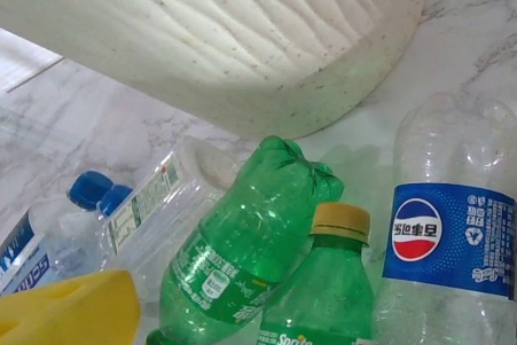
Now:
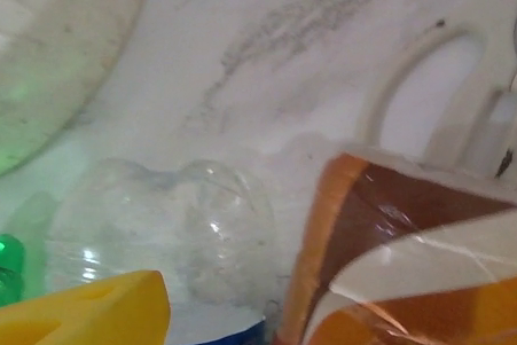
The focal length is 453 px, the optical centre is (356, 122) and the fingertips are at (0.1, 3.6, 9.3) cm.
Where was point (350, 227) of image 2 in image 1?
out of view
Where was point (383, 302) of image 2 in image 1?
out of view
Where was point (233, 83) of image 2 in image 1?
[483, 77]
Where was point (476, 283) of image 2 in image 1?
out of view
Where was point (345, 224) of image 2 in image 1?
out of view
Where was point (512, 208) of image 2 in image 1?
out of view
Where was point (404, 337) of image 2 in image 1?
out of view
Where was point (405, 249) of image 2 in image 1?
out of view
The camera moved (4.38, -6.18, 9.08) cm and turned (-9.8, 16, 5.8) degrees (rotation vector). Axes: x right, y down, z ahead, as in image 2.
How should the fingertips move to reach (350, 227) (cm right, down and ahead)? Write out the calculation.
In image 1: out of view, so can't triangulate
Depth by eye ~ 9.0 cm
Right of the camera = (x - centre x) * depth / focal length = (350 - 356) * 9.0 / 453 = -0.1 cm
Down from the camera = (y - centre y) * depth / focal length = (227 - 122) * 9.0 / 453 = 2.1 cm
From the fingertips = (right, down, depth) - fingertips = (-0.1, 2.1, 9.0) - (0.1, 3.6, 9.3) = (-0.2, -1.5, -0.3) cm
Is that point where the fingertips would close? maybe
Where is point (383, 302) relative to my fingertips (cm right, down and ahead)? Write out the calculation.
In image 1: out of view, so can't triangulate
Depth by eye ~ 8.3 cm
Right of the camera = (x - centre x) * depth / focal length = (383 - 356) * 8.3 / 453 = 0.5 cm
Down from the camera = (y - centre y) * depth / focal length = (302 - 122) * 8.3 / 453 = 3.3 cm
From the fingertips = (right, down, depth) - fingertips = (0.5, 3.3, 8.3) - (0.1, 3.6, 9.3) = (0.4, -0.3, -1.0) cm
Is that point where the fingertips would close? yes
